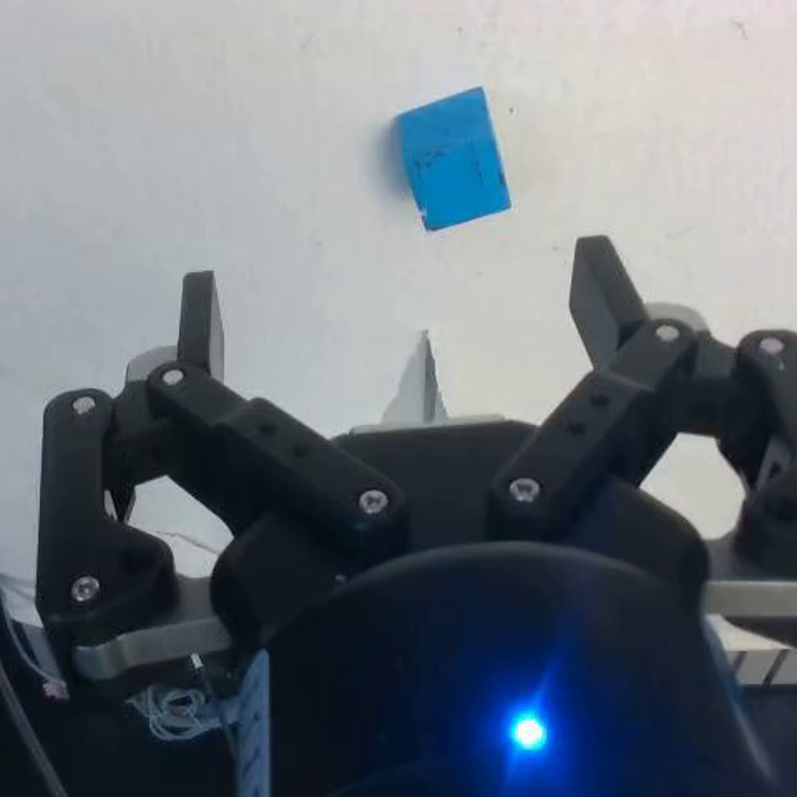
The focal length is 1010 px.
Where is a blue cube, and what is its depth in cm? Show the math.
Position in the image: (455, 173)
Endpoints: (437, 101), (467, 220)
Apparent size = √((467 - 437)² + (220 - 101)²) = 123 px
Real size ≈ 6.7 cm
Distance = focal length × real size / apparent size = 1010 × 6.7 / 123 = 55.0 cm
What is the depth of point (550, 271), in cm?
65.6
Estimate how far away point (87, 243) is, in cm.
64.4
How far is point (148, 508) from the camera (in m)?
0.845
